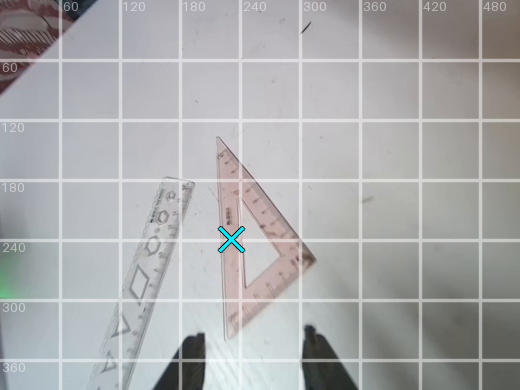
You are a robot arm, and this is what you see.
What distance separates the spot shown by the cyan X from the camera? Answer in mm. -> Its depth is about 197 millimetres.
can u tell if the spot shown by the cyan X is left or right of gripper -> For the spot shown by the cyan X, it's left.
